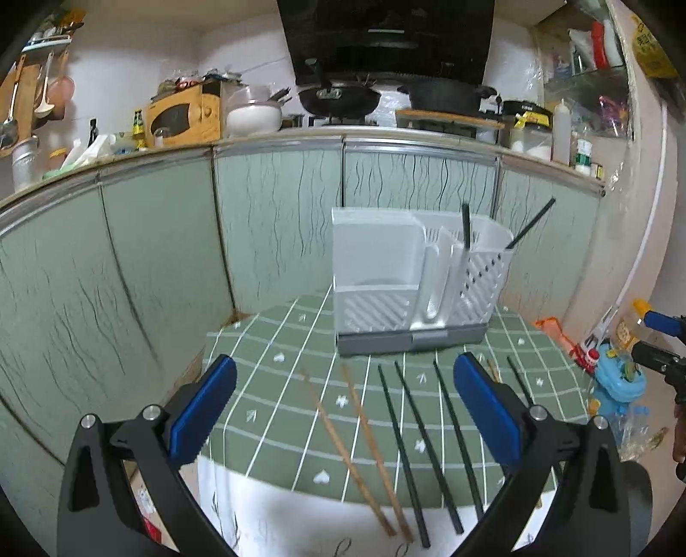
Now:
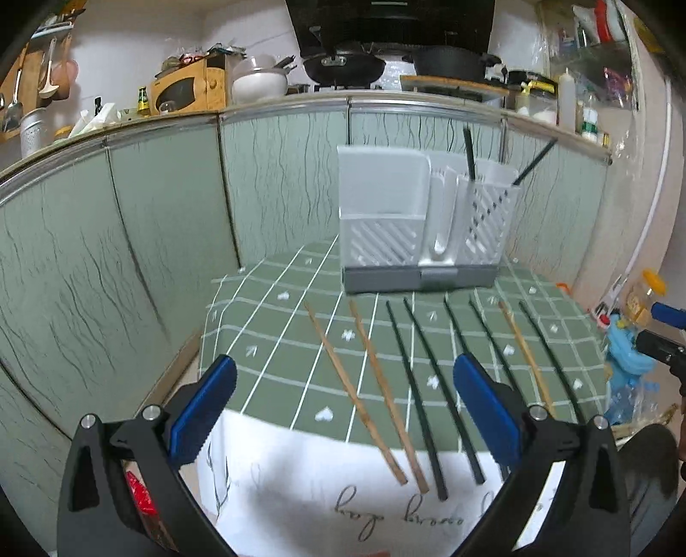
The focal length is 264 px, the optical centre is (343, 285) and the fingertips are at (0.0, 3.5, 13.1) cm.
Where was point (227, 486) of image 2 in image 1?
[237, 537]
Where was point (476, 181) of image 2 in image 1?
[471, 248]
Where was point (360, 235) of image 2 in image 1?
[354, 305]
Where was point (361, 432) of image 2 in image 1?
[354, 493]
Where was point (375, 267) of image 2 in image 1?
[368, 332]
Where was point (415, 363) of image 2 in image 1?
[404, 429]
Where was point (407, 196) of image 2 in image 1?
[401, 264]
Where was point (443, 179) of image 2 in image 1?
[437, 249]
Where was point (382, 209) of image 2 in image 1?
[376, 277]
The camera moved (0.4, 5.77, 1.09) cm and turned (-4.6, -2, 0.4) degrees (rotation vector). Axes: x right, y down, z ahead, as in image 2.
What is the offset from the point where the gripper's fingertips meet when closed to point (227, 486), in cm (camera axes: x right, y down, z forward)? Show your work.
In image 1: (237, 537)
Lens distortion: too large to triangulate
Depth ~ 15.5 cm
Right of the camera ~ -9.6 cm
Down from the camera ~ 16.7 cm
From the fingertips = (right, down, depth) - fingertips = (-9.6, 16.7, 15.5) - (0.0, 3.5, 13.1) = (-9.6, 13.2, 2.4) cm
Would closing now pinch that exact spot? no
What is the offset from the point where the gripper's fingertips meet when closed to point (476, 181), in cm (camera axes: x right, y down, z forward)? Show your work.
In image 1: (471, 248)
Lens distortion: too large to triangulate
Depth ~ 27.3 cm
Right of the camera ~ 16.1 cm
Down from the camera ~ -12.5 cm
From the fingertips = (right, down, depth) - fingertips = (16.1, -12.5, 27.3) - (0.0, 3.5, 13.1) = (16.1, -16.0, 14.2) cm
Would closing now pinch that exact spot? no
